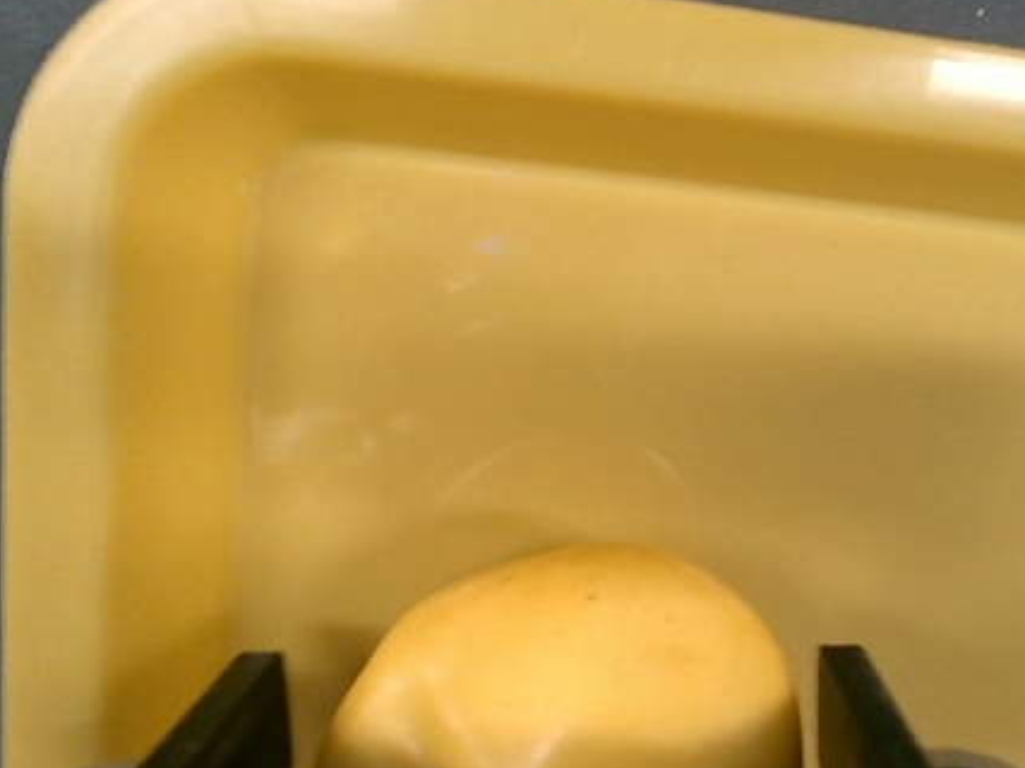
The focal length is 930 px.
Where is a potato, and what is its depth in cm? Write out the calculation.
Location: (560, 733)
Opposite edges: (327, 736), (800, 736)
Size in pixels = 800 - 327 = 473 px
True size ≈ 7.0 cm
Depth = focal length × true size / size in pixels = 930 × 7.0 / 473 = 13.8 cm
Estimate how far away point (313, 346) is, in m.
0.157
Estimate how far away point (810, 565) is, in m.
0.174
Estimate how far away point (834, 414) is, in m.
0.169
